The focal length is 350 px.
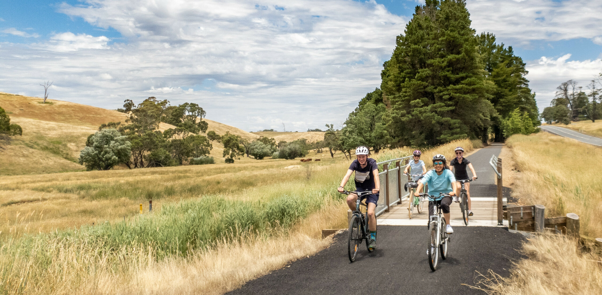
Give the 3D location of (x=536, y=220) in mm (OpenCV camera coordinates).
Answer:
(4961, 1544, 7473)

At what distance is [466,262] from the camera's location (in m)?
6.08

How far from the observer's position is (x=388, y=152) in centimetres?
2611

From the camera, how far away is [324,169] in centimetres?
2878

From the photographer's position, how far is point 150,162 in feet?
228

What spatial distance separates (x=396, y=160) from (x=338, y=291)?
8.34 m

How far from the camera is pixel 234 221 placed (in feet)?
37.2

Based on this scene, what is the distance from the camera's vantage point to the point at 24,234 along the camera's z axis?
27.4 ft

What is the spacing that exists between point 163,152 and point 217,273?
6866cm

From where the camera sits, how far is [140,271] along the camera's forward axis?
6480 millimetres

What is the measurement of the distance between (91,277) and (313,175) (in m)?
21.1

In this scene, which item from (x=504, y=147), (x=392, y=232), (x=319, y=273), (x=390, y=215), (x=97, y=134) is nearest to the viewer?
(x=319, y=273)

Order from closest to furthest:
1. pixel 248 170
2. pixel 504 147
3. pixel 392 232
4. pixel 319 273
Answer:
pixel 319 273 → pixel 392 232 → pixel 504 147 → pixel 248 170

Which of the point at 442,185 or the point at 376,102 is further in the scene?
the point at 376,102

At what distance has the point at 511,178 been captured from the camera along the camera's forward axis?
57.8 feet

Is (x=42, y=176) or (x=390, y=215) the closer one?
(x=390, y=215)

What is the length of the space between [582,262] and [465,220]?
322 cm

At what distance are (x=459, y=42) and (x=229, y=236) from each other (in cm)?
3532

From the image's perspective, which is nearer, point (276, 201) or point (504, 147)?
point (276, 201)

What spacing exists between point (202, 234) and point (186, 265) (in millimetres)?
3132

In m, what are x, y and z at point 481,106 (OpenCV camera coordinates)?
(19.72, -4.52, 38.69)

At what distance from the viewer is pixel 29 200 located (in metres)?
24.2

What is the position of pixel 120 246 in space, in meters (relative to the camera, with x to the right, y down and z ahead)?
(-4.25, 2.33, 8.35)
